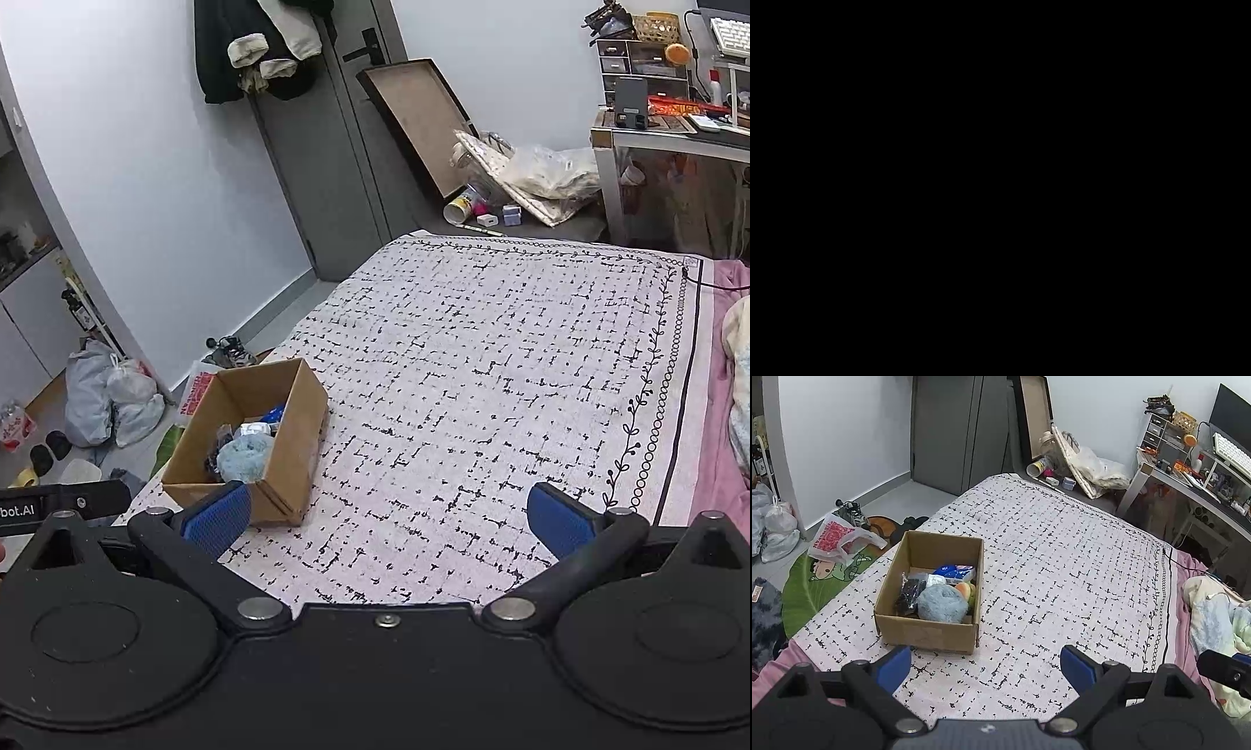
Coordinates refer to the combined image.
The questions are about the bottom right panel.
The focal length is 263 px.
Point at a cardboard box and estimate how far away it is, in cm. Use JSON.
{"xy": [925, 632], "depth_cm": 36.7}
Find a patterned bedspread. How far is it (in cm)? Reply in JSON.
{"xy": [1060, 562], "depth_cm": 59.9}
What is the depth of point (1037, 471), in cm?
101.0
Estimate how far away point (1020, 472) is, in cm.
99.8
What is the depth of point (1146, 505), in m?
0.983
